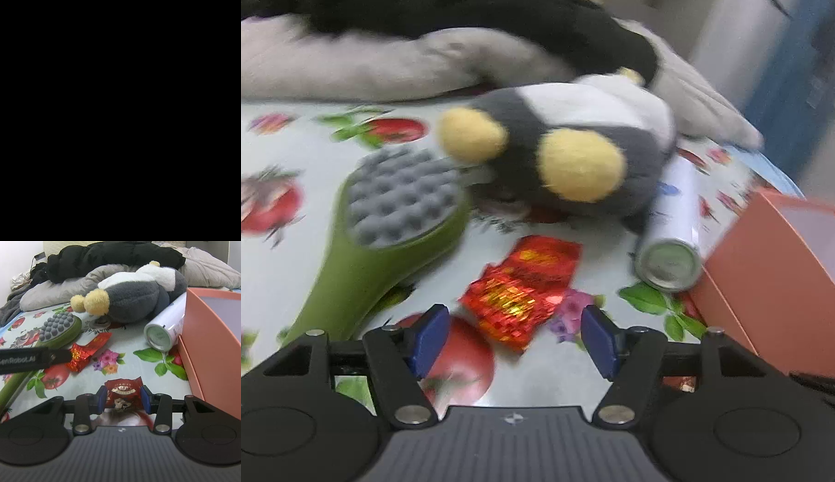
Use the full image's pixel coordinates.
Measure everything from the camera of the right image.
Along the camera's viewing axis, the grey-and-white plush penguin seen at (562, 145) is 21.6 cm out.
The depth offset of pixel (395, 131) relative to the orange box seen at (794, 274) is 12.0 cm.
From where the picture was taken, pixel (536, 354) is about 21.3 cm away.
Out of pixel (360, 16) and the green massage brush seen at (388, 229), closest to the camera is the green massage brush seen at (388, 229).
